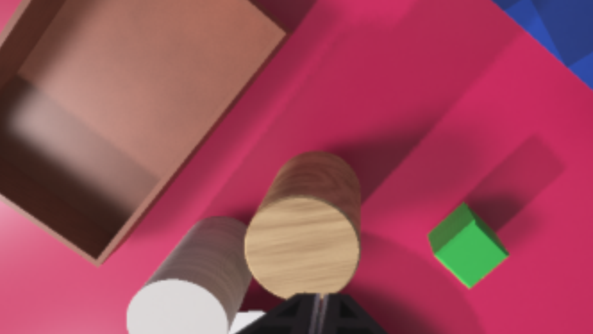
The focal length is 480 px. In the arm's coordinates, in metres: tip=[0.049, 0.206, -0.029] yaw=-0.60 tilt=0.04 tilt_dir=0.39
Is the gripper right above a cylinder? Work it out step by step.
Cylinder: pixel (308, 227)
Where the gripper would land: (333, 218)
Error right in the image ≈ -0.009 m
Error up in the image ≈ -0.003 m
Image right, in the arm's axes = (cos(yaw), sin(yaw)) = (cos(-0.60), sin(-0.60)) = (0.825, -0.565)
Image up, in the arm's axes = (-sin(yaw), cos(yaw)) = (0.565, 0.825)
Move = error right × image right + error up × image up = -0.009 × (0.825, -0.565) + (-0.003) × (0.565, 0.825) = (-0.009, 0.003) m
Target = tip + move = (0.049, 0.206) + (-0.009, 0.003) = (0.040, 0.209) m
Length of the move = √((-0.009)² + 0.003²) = 0.009 m
Lined up (within 0.02 m)? 0.009 < 0.02, so yes
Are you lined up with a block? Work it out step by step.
Block: pixel (467, 245)
Where the gripper would land: (333, 218)
Error right in the image ≈ 0.059 m
Error up in the image ≈ -0.028 m
Image right, in the arm's axes = (cos(yaw), sin(yaw)) = (cos(-0.60), sin(-0.60)) = (0.825, -0.565)
Image up, in the arm's axes = (-sin(yaw), cos(yaw)) = (0.565, 0.825)
Move = error right × image right + error up × image up = 0.059 × (0.825, -0.565) + (-0.028) × (0.565, 0.825) = (0.033, -0.056) m
Target = tip + move = (0.049, 0.206) + (0.033, -0.056) = (0.082, 0.150) m
Length of the move = √(0.033² + (-0.056)²) = 0.065 m
Lined up (within 0.02 m)? 0.065 ≥ 0.02, so no
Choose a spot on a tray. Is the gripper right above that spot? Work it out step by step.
Tray: pixel (108, 75)
Where the gripper would land: (333, 218)
Error right in the image ≈ -0.105 m
Error up in the image ≈ 0.043 m
Image right, in the arm's axes = (cos(yaw), sin(yaw)) = (cos(-0.60), sin(-0.60)) = (0.825, -0.565)
Image up, in the arm's axes = (-sin(yaw), cos(yaw)) = (0.565, 0.825)
Move = error right × image right + error up × image up = -0.105 × (0.825, -0.565) + 0.043 × (0.565, 0.825) = (-0.062, 0.095) m
Target = tip + move = (0.049, 0.206) + (-0.062, 0.095) = (-0.013, 0.301) m
Length of the move = √((-0.062)² + 0.095²) = 0.113 m
Lined up (within 0.02 m)? 0.113 ≥ 0.02, so no
